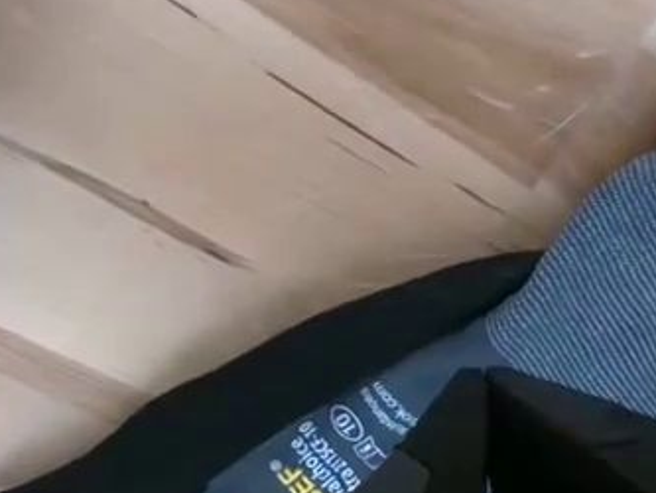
How far off is the spot at (448, 34) from the spot at (142, 308)?
(A) 56 mm
(B) 88 mm
B
Please tell me the depth of the spot at (367, 237) as seen from the camera.
(A) 293 mm
(B) 138 mm
(C) 621 mm
(D) 65 mm
B
Tell me the distance between the spot at (367, 237) and the spot at (241, 170).
(A) 11 mm
(B) 18 mm
(C) 29 mm
C
In this picture, how far from the camera is the spot at (48, 56)?
(A) 128 mm
(B) 90 mm
(C) 184 mm
A
Let me check the distance from the spot at (201, 156) to the spot at (48, 56).
(A) 32 mm
(B) 60 mm
(C) 17 mm
(D) 113 mm
A
i need the depth for the spot at (241, 170)
(A) 134 mm
(B) 66 mm
A
The spot at (448, 34) closer than the spot at (142, 308)?
(A) No
(B) Yes
B
distance camera the spot at (201, 156)
(A) 539 mm
(B) 339 mm
(C) 213 mm
(D) 134 mm
D
